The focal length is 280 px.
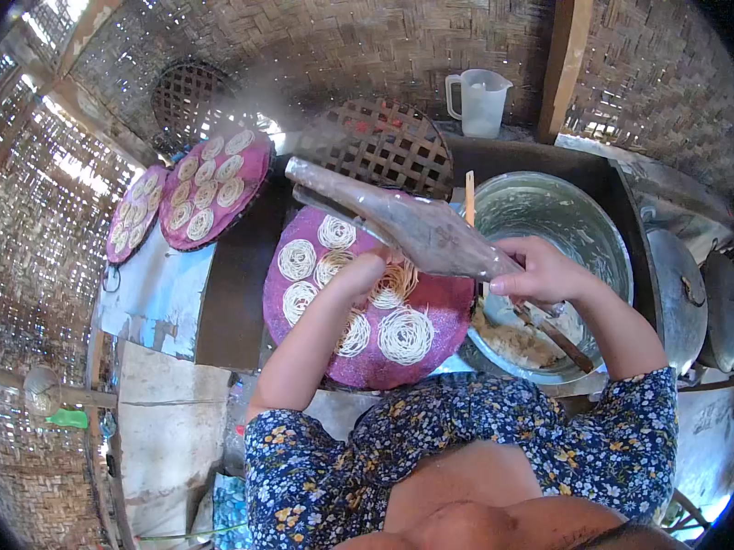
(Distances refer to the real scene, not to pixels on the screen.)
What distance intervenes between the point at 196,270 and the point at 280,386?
0.35m

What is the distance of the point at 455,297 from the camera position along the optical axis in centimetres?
41.1

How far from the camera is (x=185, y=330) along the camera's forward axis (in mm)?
475

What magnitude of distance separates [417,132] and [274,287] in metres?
0.45

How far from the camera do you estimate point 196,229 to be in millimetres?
529

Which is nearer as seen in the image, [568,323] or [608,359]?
[608,359]

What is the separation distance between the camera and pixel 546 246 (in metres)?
0.25

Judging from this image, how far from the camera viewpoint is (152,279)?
0.55 m

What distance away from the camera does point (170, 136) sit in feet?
2.60

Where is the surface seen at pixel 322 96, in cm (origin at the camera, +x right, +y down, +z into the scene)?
(-12.2, -49.9, 66.7)

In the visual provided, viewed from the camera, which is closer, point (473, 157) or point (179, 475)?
point (473, 157)

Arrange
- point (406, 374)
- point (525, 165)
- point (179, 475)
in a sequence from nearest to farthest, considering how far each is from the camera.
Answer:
point (406, 374)
point (525, 165)
point (179, 475)

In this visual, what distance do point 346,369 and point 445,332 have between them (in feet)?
0.52

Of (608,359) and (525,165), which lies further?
(525,165)

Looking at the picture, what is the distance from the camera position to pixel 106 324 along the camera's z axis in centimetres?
54.8

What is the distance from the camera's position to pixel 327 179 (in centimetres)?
25.5

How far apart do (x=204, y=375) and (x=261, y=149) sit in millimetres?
1220

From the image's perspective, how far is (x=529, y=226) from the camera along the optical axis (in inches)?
24.27

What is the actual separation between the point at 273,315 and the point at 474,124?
2.125ft

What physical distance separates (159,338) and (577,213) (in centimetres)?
98.0

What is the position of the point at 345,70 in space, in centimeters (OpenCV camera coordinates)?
(-5.0, -50.8, 56.1)

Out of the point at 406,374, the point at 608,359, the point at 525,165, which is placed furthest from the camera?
the point at 525,165

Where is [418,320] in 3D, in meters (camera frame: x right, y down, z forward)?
(0.076, 0.067, 0.410)
